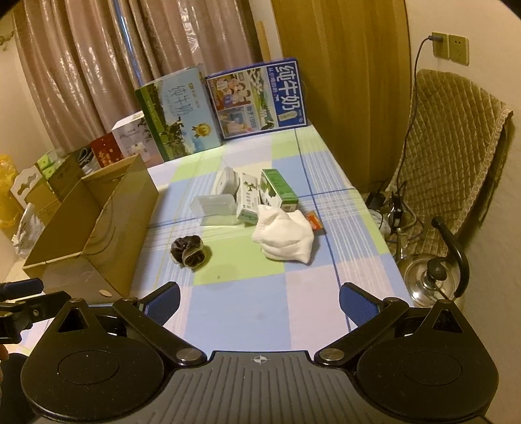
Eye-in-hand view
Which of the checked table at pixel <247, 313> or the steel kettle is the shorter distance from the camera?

checked table

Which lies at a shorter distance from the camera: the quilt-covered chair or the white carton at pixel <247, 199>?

white carton

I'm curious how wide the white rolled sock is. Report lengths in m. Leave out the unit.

0.090

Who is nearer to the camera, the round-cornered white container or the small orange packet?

small orange packet

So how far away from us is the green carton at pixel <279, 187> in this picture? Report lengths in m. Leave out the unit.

0.417

